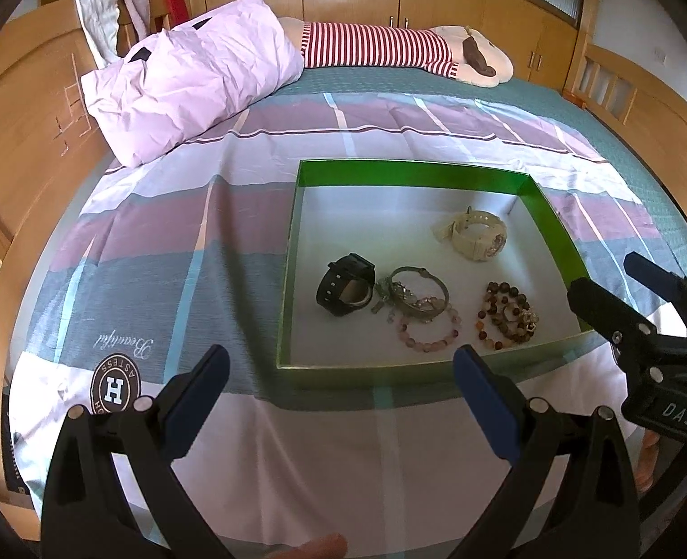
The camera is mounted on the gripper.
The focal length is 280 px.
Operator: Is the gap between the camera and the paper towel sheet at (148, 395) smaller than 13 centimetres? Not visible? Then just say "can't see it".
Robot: can't see it
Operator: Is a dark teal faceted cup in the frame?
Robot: No
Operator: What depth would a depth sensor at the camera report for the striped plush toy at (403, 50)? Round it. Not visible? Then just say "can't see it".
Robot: The camera is 66 centimetres from the striped plush toy at (403, 50).
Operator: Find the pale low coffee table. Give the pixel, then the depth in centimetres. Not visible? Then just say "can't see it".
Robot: can't see it
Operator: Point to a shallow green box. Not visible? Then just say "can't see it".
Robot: (412, 169)
